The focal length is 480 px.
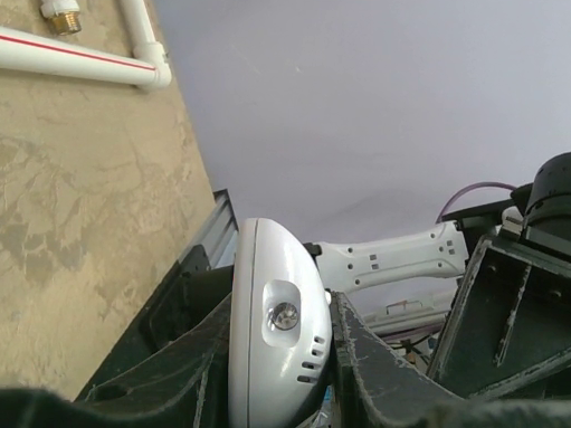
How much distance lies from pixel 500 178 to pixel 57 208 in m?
0.67

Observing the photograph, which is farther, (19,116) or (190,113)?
(190,113)

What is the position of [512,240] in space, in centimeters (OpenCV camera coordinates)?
(10.9, 1.3, 22.4)

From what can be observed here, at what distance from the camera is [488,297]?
8.51 inches

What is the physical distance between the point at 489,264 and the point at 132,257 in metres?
0.32

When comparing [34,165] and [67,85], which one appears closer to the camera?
[34,165]

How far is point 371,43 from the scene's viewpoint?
71.5 centimetres

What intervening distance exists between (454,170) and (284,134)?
0.28m

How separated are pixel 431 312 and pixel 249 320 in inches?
30.61

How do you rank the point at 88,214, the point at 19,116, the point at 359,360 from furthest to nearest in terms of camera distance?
the point at 88,214, the point at 19,116, the point at 359,360

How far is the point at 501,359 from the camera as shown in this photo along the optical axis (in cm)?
19.6

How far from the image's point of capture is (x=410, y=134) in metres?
0.75

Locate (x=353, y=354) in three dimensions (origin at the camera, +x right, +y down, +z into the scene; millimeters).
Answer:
(13, 27, 92)

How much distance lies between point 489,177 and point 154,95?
1.750 ft

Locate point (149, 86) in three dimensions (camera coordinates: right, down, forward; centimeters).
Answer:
(-14.7, -13.8, 53.4)

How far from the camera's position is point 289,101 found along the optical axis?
75.0 cm

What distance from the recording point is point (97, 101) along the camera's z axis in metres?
0.45

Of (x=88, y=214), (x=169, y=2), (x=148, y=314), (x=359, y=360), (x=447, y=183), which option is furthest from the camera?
(x=447, y=183)

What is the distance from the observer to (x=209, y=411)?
0.263 ft

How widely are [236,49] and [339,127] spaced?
196 mm

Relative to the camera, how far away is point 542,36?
701 millimetres

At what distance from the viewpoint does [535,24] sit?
69.6cm
